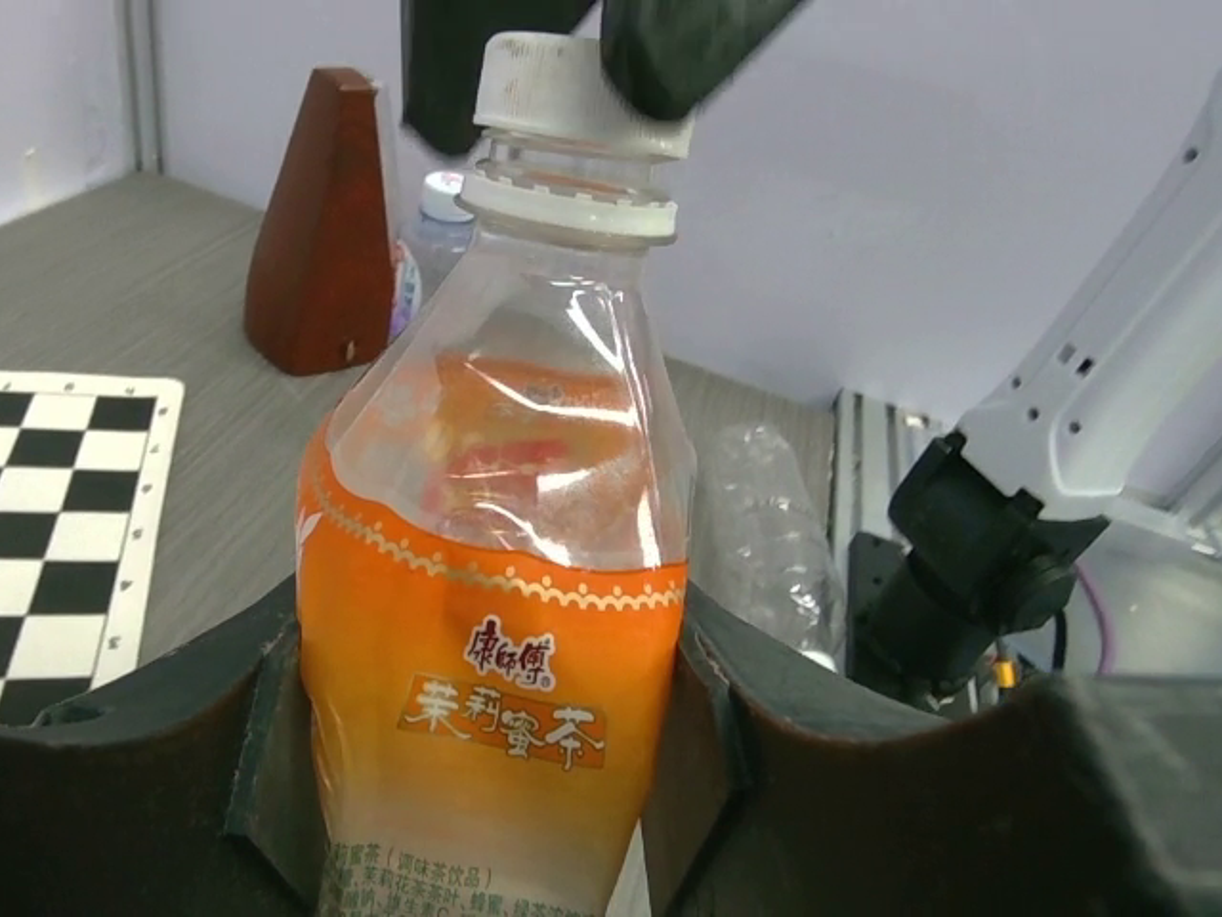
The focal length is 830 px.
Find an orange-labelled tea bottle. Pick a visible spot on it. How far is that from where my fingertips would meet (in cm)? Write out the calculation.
Where the fingertips would meet: pixel (486, 562), depth ≈ 14.9 cm
Orange-labelled tea bottle: pixel (495, 482), depth ≈ 9.8 cm
Ahead = object depth - fingertip depth = 9.8 - 14.9 = -5.1 cm
Right of the fingertips ≈ 0.2 cm
Down from the fingertips ≈ -1.6 cm
Total distance = √(ahead² + right² + down²) = √((-5.1)² + 0.2² + (-1.6)²) = 5.3 cm
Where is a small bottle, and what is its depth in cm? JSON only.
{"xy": [434, 239], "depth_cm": 47.0}
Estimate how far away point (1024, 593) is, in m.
0.396
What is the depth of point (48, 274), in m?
0.647
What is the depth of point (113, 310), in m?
0.624
